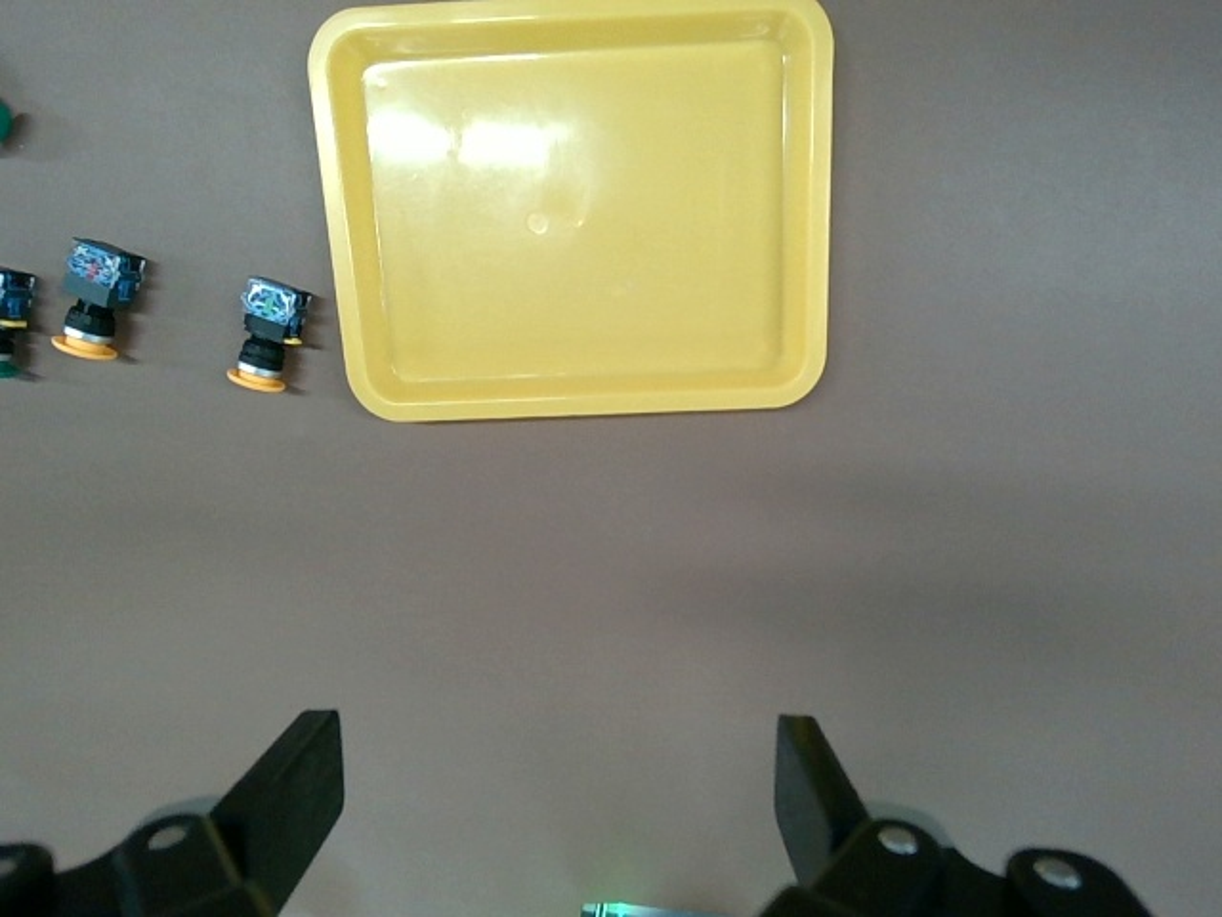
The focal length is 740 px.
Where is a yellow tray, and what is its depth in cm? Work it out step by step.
Location: (573, 392)
Opposite edges: (326, 216), (830, 198)
Size in pixels = sqrt((830 - 326)^2 + (216 - 198)^2) = 504 px
Actual size ≈ 33.7 cm
Depth = focal length * actual size / size in pixels = 740 * 33.7 / 504 = 49.5 cm
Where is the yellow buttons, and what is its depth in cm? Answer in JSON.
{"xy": [98, 295], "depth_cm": 51.1}
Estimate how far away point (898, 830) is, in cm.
10.6
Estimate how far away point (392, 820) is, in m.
0.642
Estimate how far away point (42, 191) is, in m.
0.523
